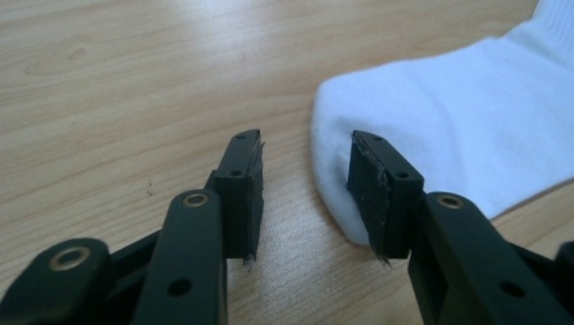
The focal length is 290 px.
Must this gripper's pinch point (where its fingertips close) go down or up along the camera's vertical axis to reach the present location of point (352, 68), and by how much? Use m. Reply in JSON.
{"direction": "up", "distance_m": 0.050}

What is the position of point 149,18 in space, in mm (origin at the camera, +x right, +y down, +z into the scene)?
(-76, -80, 161)

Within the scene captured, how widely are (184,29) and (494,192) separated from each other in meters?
0.168

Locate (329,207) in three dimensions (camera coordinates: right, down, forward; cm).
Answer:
(1.6, 1.7, 11.1)

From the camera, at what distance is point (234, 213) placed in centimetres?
7.6

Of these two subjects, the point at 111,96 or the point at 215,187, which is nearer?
the point at 215,187

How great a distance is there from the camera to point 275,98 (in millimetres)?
137

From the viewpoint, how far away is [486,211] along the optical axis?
114mm

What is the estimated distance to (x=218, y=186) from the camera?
75 mm

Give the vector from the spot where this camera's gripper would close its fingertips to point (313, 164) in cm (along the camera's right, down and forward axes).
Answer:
(0.1, -0.1, 0.9)

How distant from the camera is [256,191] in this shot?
8.7 centimetres

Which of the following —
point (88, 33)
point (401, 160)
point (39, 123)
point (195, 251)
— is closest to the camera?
point (195, 251)

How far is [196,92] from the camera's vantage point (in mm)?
137

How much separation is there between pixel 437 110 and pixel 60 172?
0.163 metres

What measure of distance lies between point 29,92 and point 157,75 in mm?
57

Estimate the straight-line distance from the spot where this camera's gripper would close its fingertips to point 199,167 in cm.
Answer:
4.6

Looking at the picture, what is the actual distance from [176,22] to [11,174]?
0.105 meters

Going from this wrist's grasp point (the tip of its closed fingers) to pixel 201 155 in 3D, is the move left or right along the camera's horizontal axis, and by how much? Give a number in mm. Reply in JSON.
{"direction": "left", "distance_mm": 45}

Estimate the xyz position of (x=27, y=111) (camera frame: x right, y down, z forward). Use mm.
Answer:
(-114, -22, 128)

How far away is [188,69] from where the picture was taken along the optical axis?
0.144 meters

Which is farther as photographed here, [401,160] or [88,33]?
[88,33]

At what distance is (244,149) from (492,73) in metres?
0.138

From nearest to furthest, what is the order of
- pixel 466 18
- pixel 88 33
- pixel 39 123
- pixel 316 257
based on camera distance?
1. pixel 316 257
2. pixel 39 123
3. pixel 88 33
4. pixel 466 18

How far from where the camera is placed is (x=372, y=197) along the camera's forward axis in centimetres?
8.5

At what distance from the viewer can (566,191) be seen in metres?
0.120

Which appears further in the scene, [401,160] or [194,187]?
[194,187]

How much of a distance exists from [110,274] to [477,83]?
168 millimetres
